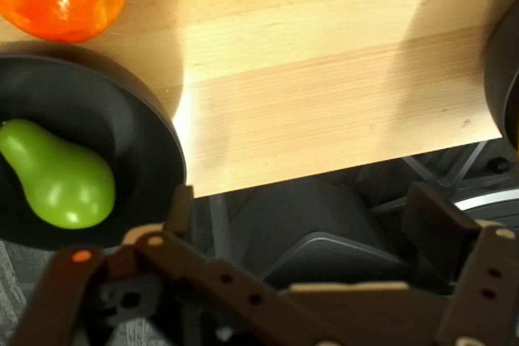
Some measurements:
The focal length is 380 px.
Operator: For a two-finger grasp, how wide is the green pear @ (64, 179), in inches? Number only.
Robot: 2.1
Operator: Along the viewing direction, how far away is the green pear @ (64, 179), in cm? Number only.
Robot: 24.9
